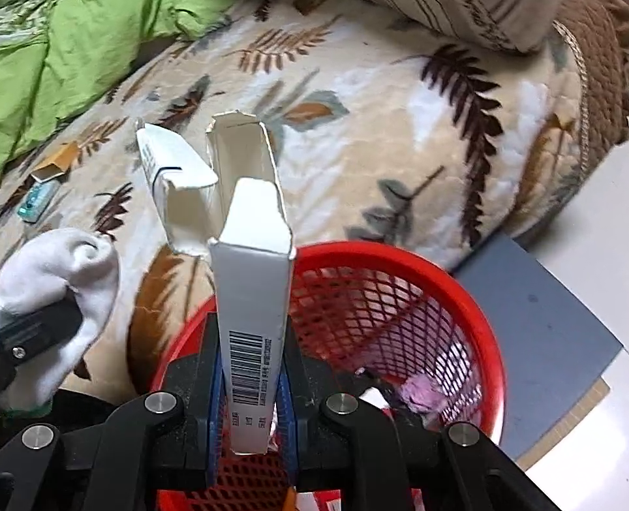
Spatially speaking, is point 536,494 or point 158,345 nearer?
point 536,494

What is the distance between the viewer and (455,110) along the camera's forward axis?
0.310 metres

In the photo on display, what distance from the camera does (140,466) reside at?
0.060m

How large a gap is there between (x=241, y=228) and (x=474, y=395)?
179mm

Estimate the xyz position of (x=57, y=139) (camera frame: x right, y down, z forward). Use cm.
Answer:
(-50.0, -22.5, 64.7)

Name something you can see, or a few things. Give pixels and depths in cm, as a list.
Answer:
- glove [62,278]: 14.5 cm
- basket [479,343]: 18.9 cm
- medicine box [254,284]: 7.5 cm

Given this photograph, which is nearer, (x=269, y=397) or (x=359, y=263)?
(x=269, y=397)

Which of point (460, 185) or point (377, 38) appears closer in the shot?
point (460, 185)

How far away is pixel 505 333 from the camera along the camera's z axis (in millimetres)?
355

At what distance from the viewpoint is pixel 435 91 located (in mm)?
322

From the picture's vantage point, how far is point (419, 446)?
0.249 ft

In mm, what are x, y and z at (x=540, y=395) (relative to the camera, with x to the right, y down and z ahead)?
(211, 129, 309)

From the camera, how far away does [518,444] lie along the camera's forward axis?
293 millimetres

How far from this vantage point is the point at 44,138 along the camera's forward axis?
0.680 meters

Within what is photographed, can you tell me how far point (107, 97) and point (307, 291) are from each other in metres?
0.647

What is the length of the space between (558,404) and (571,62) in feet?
1.054

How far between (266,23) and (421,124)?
401mm

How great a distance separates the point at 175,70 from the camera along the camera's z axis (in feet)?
1.872
